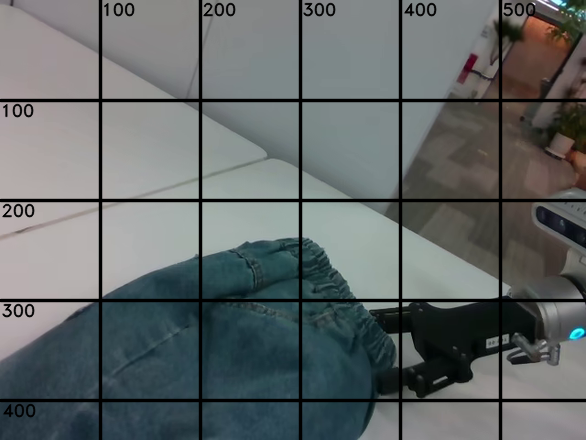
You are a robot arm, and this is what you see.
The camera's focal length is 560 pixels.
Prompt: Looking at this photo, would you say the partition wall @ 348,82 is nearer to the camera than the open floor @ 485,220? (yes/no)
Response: Yes.

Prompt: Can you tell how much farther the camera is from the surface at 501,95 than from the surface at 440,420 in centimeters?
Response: 564.1

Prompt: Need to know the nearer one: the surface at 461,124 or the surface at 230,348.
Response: surface at 230,348

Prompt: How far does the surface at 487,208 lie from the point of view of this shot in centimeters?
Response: 348.0

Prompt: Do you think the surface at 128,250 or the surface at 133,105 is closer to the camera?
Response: surface at 128,250

